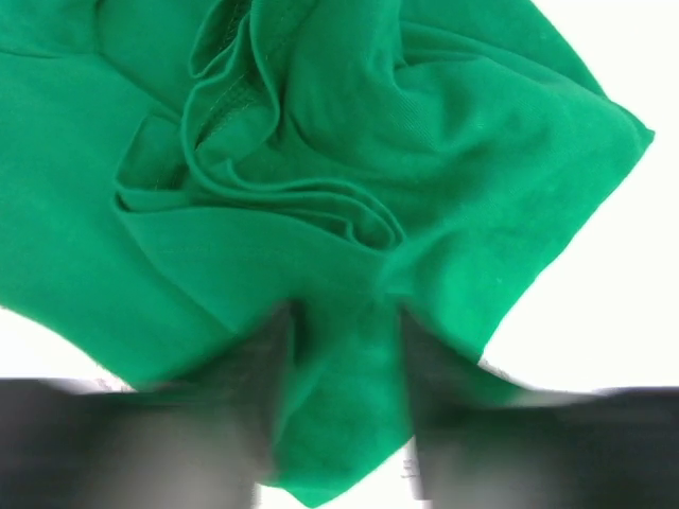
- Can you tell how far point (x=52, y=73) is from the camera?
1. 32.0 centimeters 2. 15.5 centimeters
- 2
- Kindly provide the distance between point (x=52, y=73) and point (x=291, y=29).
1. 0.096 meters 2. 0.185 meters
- 1
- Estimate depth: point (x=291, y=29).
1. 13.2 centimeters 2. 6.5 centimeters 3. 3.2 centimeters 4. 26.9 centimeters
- 1
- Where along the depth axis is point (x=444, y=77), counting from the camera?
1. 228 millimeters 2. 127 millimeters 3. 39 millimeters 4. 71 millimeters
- 2
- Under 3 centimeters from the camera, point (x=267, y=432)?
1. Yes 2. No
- 2
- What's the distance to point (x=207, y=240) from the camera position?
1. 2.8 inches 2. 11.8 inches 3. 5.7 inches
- 3
